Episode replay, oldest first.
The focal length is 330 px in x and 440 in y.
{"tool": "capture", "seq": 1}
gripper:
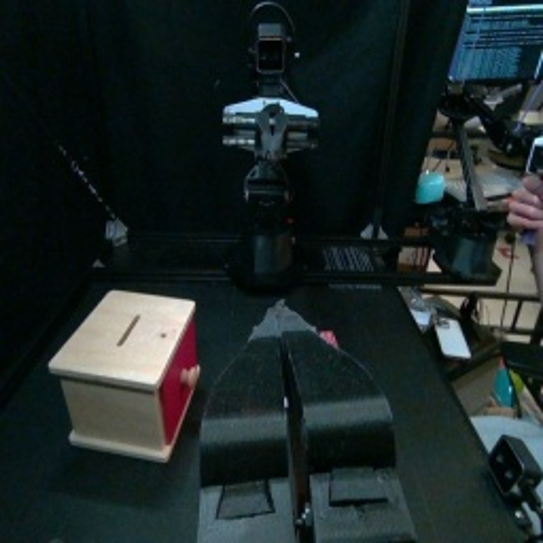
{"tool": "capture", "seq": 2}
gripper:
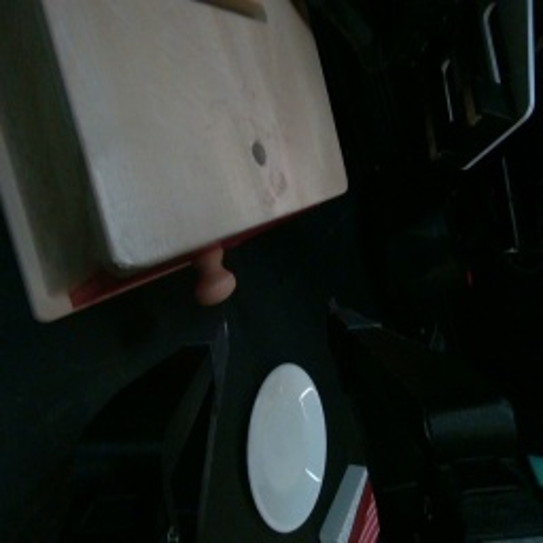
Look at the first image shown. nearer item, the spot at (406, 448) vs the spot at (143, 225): The spot at (406, 448).
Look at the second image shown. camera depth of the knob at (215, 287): 175 millimeters.
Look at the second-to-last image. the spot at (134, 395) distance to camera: 410 millimeters.
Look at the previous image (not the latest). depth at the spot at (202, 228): 896 millimeters.
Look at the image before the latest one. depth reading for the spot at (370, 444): 71 millimeters.
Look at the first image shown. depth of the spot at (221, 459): 70 millimeters.
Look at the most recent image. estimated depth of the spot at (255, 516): 244 millimeters.
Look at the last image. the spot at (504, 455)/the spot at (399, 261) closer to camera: The spot at (504, 455).
